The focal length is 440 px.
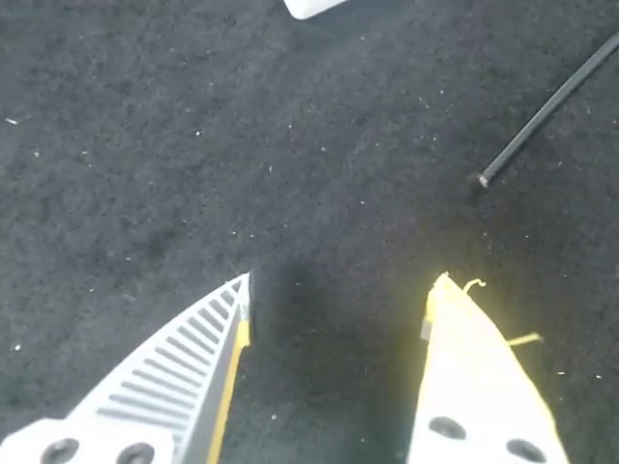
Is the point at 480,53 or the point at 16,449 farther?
the point at 480,53

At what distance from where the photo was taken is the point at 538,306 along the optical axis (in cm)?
15.6

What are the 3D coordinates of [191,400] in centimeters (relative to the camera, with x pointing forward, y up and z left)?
(8.3, -3.3, 2.0)

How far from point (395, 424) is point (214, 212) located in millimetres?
94

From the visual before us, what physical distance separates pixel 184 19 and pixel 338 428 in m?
0.146

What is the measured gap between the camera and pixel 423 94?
0.154m

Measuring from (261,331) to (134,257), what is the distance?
48mm

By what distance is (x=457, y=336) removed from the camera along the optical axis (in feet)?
0.327

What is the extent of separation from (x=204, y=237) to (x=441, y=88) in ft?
0.317

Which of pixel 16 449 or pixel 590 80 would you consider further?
pixel 590 80

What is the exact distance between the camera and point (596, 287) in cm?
15.8

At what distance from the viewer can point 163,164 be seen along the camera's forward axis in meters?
0.145

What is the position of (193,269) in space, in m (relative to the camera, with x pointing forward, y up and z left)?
(0.145, -0.014, 0.035)

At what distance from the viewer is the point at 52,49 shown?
144mm

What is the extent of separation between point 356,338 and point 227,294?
5.5 cm

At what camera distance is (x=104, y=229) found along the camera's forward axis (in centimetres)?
14.3

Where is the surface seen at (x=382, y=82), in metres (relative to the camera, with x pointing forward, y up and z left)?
(0.153, 0.050, -0.029)

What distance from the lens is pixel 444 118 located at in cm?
15.4

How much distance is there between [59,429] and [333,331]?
93mm

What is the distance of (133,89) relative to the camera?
5.73 inches

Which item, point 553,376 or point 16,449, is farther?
point 553,376
